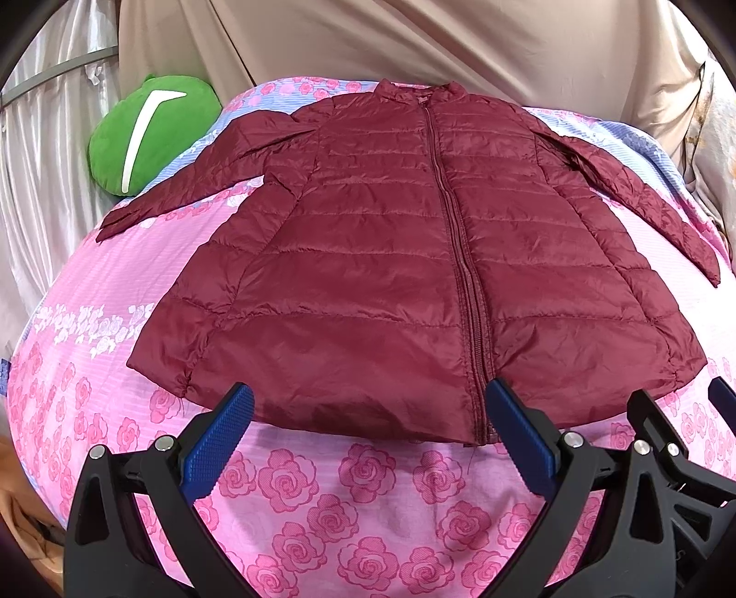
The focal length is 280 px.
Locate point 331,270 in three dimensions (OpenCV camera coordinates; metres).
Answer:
(-0.029, -0.023, 0.227)

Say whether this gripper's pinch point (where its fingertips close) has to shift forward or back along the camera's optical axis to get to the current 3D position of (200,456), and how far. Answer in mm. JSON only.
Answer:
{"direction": "back", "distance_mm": 67}

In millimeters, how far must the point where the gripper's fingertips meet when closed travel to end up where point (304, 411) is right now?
52

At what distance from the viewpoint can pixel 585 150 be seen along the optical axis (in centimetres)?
35.3

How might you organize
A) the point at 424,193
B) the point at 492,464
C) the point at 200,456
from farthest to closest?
the point at 424,193
the point at 492,464
the point at 200,456

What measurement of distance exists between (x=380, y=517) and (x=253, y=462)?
8.8cm

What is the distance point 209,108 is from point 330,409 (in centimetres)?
74.6

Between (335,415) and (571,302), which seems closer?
(335,415)

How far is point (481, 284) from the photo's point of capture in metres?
0.21

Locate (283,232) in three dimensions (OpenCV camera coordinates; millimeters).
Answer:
(-87, -69, 276)

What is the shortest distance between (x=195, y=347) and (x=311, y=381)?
107 millimetres

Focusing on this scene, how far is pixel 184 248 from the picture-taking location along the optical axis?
11.83 inches

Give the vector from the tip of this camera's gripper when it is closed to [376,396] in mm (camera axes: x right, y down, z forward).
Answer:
(6, 20, 22)

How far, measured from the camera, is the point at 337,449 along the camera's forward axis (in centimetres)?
15.9

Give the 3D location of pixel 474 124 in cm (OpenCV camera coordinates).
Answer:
(19.3, -31.5, 41.4)

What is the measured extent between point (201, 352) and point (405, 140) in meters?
0.43

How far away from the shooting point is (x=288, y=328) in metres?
0.19

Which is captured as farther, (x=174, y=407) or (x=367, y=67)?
(x=367, y=67)

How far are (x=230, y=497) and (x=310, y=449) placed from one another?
6.9 centimetres

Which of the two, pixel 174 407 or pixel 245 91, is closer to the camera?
pixel 174 407

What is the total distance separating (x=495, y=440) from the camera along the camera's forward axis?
13.9 cm

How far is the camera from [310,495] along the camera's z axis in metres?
0.14

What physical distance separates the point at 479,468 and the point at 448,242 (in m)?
0.20

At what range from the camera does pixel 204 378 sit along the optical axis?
170 millimetres

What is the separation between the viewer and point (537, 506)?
4.51 inches

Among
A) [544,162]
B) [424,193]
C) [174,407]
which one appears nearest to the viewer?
[174,407]

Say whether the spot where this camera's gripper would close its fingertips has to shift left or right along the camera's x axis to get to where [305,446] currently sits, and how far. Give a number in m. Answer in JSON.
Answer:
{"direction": "left", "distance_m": 0.039}
